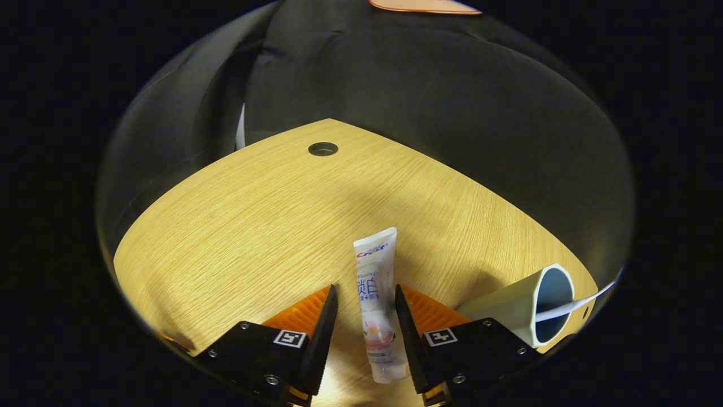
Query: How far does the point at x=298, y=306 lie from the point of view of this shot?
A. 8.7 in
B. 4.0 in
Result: B
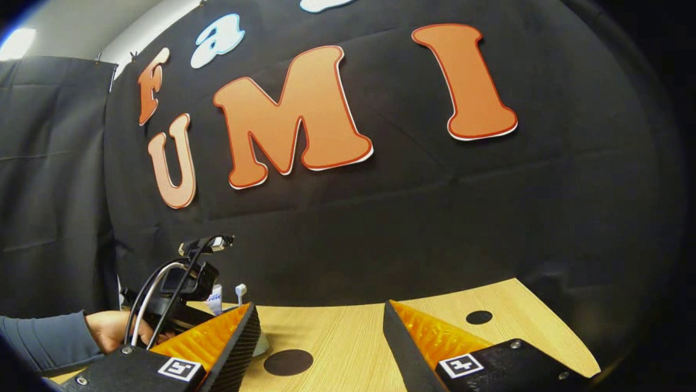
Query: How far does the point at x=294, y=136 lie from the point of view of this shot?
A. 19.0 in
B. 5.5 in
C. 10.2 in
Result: A
